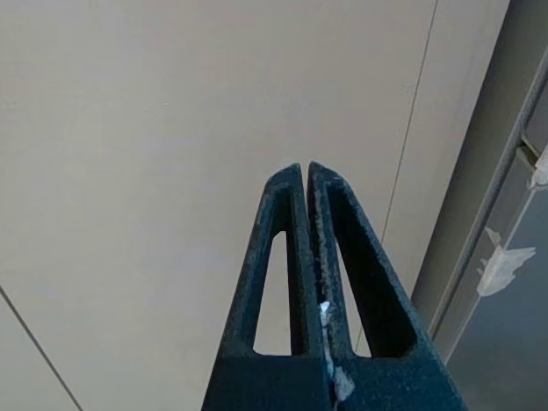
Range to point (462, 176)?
about 64.9 centimetres
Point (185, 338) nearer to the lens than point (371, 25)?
no
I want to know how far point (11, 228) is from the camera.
about 55.3 centimetres
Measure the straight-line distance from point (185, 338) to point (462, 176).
about 41.8 centimetres
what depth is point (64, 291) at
about 64.9 centimetres
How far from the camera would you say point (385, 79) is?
about 51.3 centimetres
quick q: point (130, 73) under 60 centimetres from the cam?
yes
